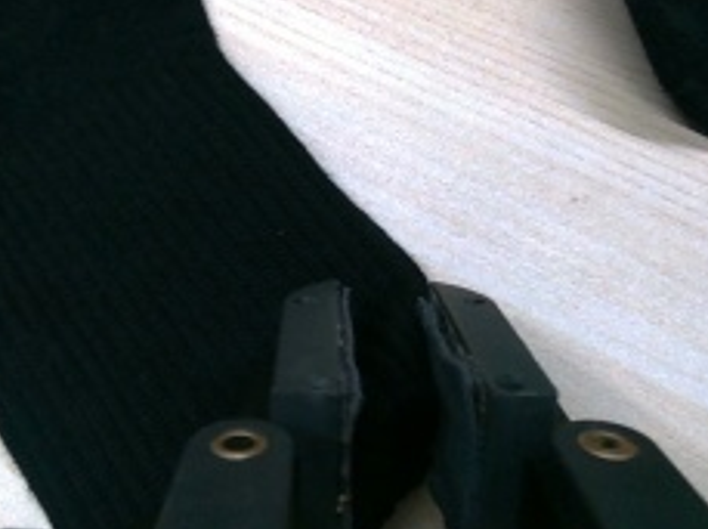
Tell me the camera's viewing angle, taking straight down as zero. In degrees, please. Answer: 21 deg.
